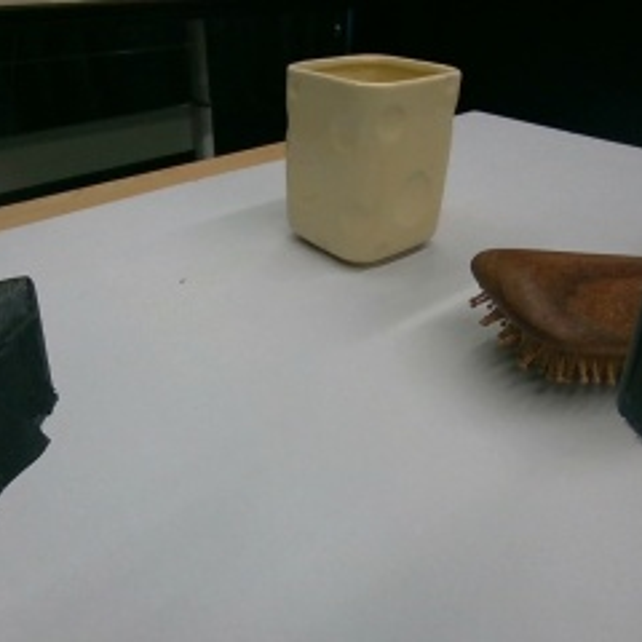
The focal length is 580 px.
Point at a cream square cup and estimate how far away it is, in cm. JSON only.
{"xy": [370, 102], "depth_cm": 30.4}
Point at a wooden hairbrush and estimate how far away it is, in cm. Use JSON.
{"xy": [563, 298], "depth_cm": 25.7}
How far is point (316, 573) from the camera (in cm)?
18.7
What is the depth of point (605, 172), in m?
0.525
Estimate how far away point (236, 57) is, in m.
2.246
